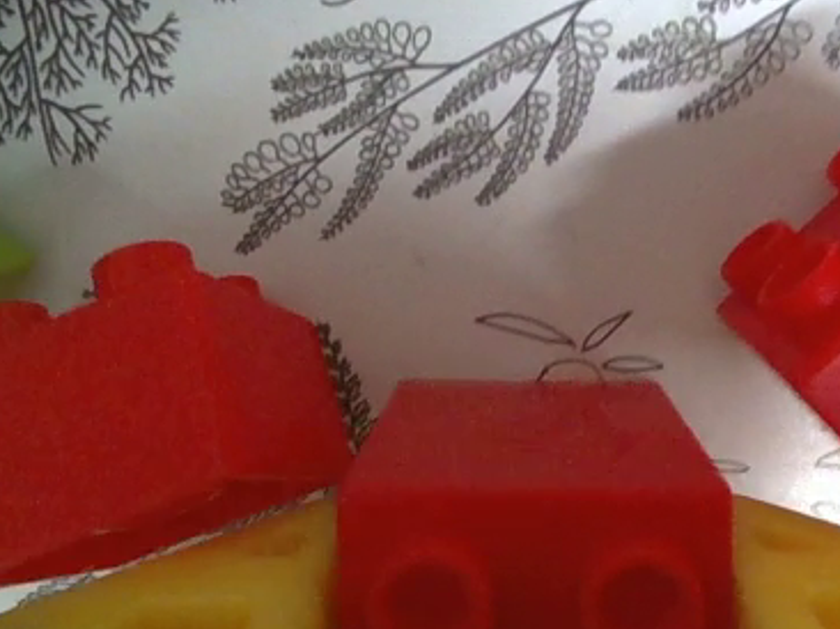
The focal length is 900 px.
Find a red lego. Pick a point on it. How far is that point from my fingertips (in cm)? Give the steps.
Where the fingertips would meet: at (532, 535), depth ≈ 9.4 cm
Red lego: at (535, 595), depth ≈ 7.0 cm
Forward = object depth - fingertip depth = 7.0 - 9.4 = -2.4 cm
Right of the fingertips ≈ 0.0 cm
Down from the fingertips ≈ -0.4 cm
Distance = √(forward² + right² + down²) = √((-2.4)² + 0.0² + (-0.4)²) = 2.4 cm
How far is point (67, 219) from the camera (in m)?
0.107
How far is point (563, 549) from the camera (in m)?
0.069
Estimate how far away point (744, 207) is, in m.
0.106
